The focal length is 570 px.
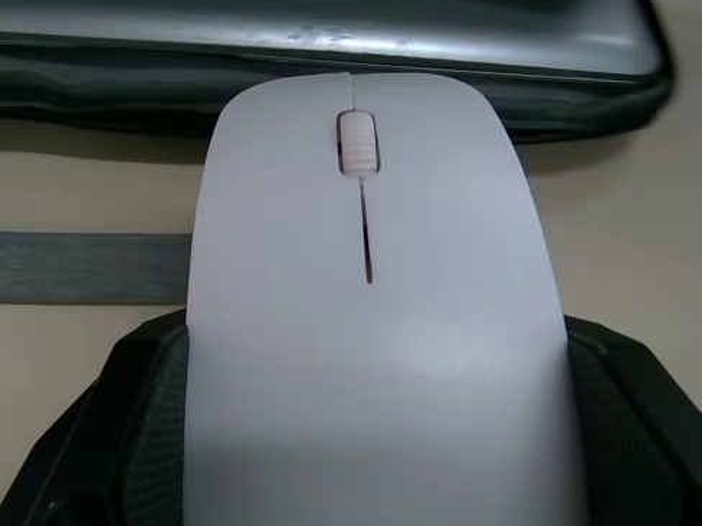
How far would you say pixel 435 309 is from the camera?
8.4 centimetres

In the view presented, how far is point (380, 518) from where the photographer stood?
0.241 feet

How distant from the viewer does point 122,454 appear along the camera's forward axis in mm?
60

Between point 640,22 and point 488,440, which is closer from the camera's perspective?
point 488,440

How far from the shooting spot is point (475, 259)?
0.088m

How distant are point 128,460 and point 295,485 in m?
0.023

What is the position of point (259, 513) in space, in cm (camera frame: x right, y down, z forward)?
(-1.2, 3.3, 7.4)

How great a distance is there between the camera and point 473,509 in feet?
0.244

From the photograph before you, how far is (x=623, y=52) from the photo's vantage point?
16.7 cm

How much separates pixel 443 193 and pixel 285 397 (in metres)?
0.042

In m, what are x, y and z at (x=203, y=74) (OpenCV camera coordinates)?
(-0.038, -0.048, 0.142)

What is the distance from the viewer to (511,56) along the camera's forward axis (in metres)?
0.160

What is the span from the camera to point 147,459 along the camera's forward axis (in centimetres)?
6.4

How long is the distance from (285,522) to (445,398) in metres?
0.027

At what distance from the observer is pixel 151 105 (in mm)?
142

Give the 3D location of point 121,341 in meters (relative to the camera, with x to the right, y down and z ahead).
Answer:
(-0.032, 0.011, 0.077)

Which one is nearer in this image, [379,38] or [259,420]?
[259,420]

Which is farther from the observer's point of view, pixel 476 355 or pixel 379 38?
pixel 379 38

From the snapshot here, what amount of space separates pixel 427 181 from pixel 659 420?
0.159ft

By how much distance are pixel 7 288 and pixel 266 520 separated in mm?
96

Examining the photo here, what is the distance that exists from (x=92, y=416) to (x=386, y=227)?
0.050 metres
